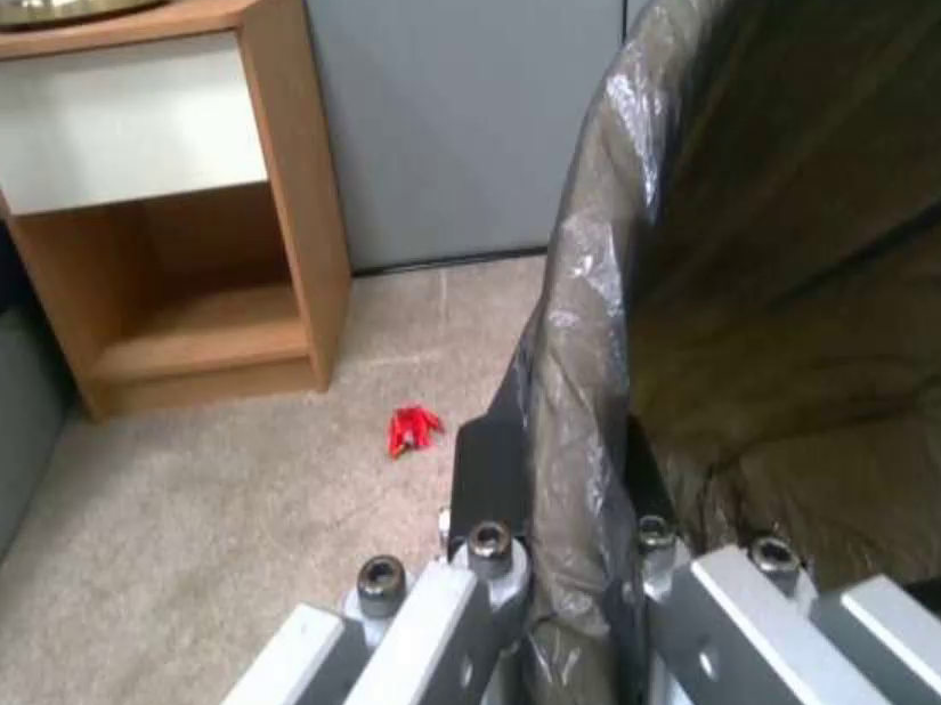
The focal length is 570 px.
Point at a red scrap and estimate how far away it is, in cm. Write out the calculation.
Location: (414, 422)
Edges: (388, 436), (438, 418)
Span in pixels = sqrt((438 - 388)^2 + (436 - 418)^2) = 53 px
Actual span ≈ 8.1 cm
Depth = focal length * actual span / span in pixels = 570 * 8.1 / 53 = 87.1 cm
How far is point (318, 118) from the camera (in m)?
1.04
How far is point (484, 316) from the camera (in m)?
1.09
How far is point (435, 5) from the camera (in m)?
1.02
